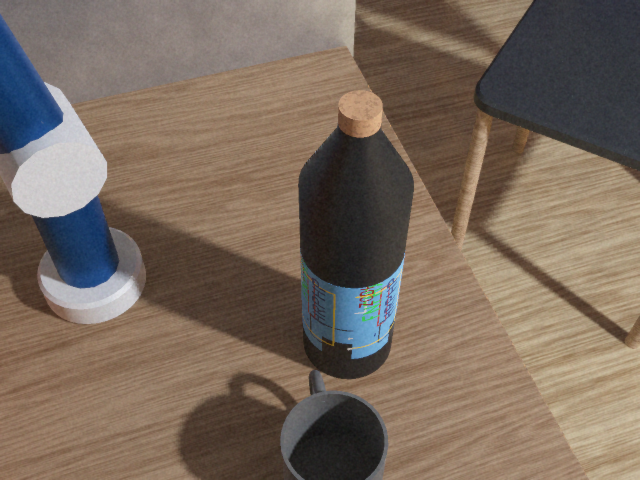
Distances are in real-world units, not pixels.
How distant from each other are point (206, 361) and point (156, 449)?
9.7 cm

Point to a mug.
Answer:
(333, 437)

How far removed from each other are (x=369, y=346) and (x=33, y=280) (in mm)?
368

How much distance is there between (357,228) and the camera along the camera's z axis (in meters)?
0.56

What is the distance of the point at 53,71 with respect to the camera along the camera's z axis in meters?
0.94

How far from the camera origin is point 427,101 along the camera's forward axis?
1.91 metres

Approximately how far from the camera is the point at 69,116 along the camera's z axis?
64.0 cm

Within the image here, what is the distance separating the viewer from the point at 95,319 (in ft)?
2.53

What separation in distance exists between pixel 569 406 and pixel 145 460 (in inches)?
37.25

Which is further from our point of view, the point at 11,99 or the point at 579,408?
the point at 579,408

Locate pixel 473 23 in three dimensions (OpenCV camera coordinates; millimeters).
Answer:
(417, -589, 2100)

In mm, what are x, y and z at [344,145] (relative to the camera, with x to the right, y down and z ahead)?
(17, -66, 537)

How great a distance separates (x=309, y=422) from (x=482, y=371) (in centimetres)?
18.5

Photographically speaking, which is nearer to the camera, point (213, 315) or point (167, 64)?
point (213, 315)

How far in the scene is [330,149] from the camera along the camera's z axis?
54.8cm

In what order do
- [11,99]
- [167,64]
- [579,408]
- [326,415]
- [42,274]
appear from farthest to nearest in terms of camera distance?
[579,408]
[167,64]
[42,274]
[326,415]
[11,99]

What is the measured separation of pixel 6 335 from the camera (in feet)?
2.53

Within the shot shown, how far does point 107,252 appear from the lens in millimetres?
749
